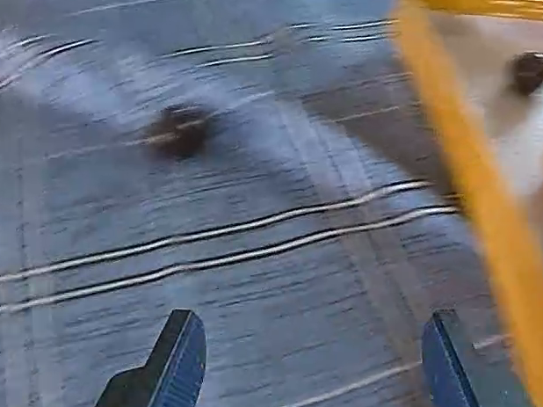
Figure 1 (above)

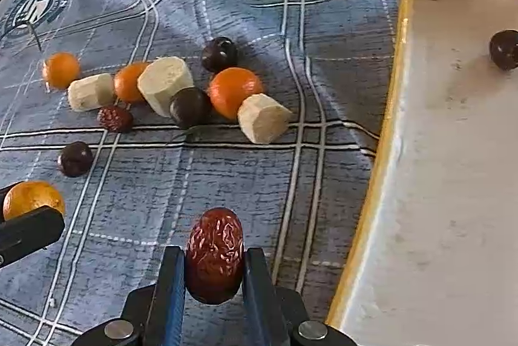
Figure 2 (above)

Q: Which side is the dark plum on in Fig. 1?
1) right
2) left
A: 2
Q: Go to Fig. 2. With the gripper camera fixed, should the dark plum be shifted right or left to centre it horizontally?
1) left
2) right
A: 1
